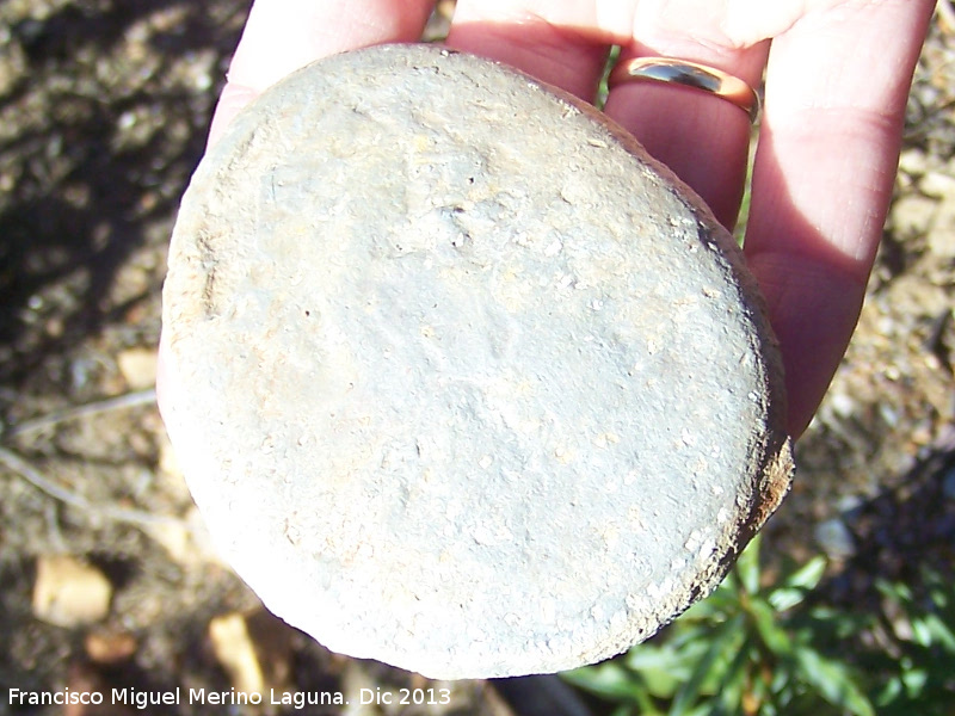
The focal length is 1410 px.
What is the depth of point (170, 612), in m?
0.266
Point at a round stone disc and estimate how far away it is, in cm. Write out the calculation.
Location: (463, 370)
Edge pixels: (234, 122), (688, 604)
Size in pixels = √((688 - 234)² + (604 - 122)²) = 662 px
Physical size ≈ 8.6 cm
Depth = focal length · physical size / size in pixels = 1410 · 8.6 / 662 = 18.3 cm
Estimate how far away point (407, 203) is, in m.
0.187
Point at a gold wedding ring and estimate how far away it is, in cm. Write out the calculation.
Location: (688, 80)
Edge pixels: (617, 65), (758, 96)
Size in pixels = √((758 - 617)² + (96 - 65)²) = 144 px
Physical size ≈ 2.3 cm
Depth = focal length · physical size / size in pixels = 1410 · 2.3 / 144 = 22.5 cm
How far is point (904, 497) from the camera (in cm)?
26.8
